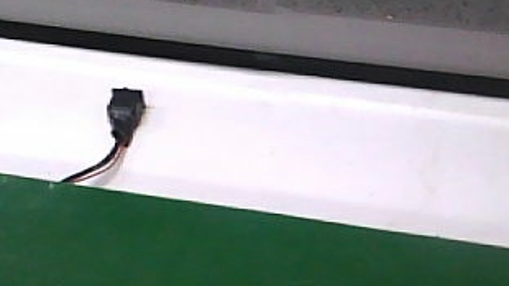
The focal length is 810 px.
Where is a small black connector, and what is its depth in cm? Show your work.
Position in the image: (125, 109)
Opposite edges: (115, 139), (132, 89)
Size in the image = √((132 - 115)² + (139 - 89)²) = 53 px
Real size ≈ 3.4 cm
Depth = focal length · real size / size in the image = 810 · 3.4 / 53 = 52.0 cm
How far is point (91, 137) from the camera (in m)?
0.512
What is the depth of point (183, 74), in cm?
54.4
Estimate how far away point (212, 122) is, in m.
0.512
